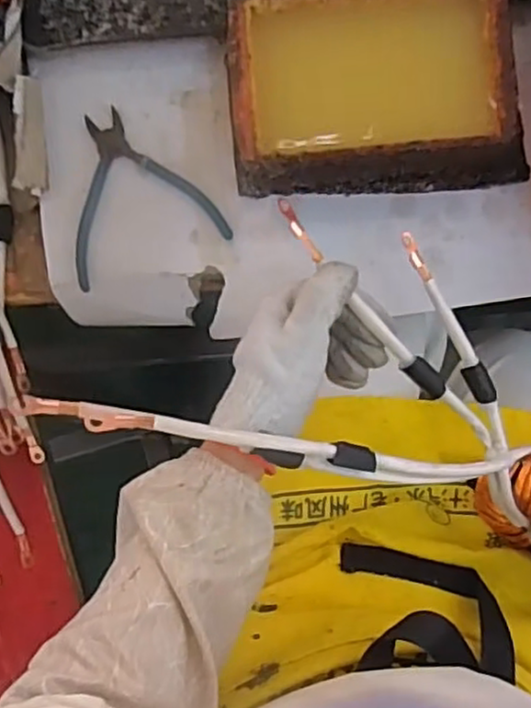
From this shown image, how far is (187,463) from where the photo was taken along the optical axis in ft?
1.376

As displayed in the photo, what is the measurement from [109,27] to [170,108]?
8.7 centimetres

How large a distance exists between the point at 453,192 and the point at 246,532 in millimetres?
323

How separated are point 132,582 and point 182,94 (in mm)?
408

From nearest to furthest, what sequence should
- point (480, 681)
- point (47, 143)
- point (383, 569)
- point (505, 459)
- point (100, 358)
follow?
point (480, 681), point (505, 459), point (383, 569), point (47, 143), point (100, 358)

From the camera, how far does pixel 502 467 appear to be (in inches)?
17.98

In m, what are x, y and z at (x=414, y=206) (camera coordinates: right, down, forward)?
(0.123, -0.116, 0.562)

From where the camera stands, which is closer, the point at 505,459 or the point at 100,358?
the point at 505,459

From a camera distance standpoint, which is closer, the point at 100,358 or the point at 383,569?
the point at 383,569

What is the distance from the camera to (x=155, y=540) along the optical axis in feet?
1.291

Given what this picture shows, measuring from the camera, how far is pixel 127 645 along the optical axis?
14.42 inches

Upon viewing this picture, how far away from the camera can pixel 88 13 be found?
0.638 m

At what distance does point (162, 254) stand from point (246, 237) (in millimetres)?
71

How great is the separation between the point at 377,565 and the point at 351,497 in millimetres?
61

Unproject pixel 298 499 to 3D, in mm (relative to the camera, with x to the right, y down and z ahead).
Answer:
(27, 118, 539)

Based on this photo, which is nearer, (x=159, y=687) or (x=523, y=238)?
(x=159, y=687)

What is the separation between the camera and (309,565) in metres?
0.513

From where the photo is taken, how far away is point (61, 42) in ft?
2.066

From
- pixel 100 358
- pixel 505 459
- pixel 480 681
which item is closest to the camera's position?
pixel 480 681

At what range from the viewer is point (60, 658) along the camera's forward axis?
36.9 centimetres

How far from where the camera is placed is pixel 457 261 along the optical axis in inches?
21.47

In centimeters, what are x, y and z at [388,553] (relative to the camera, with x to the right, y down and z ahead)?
(9.7, 15.7, 51.6)

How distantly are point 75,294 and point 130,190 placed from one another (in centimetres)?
9.6
